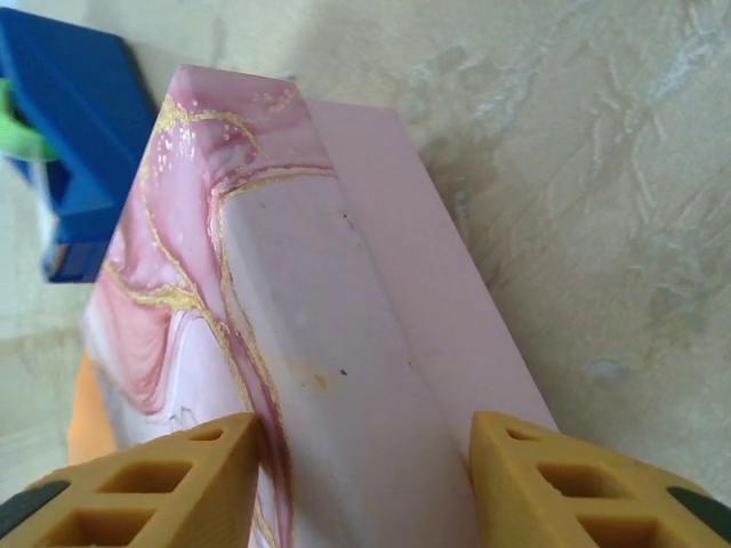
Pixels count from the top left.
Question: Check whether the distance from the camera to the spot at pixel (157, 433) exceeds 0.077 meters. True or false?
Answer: true

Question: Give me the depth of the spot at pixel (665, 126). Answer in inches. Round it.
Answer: 4

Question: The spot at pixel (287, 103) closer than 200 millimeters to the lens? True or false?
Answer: true

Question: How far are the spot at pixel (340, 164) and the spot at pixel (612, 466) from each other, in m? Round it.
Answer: 0.08

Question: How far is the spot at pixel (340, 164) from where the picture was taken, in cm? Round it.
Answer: 11

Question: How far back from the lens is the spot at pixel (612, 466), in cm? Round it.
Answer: 7

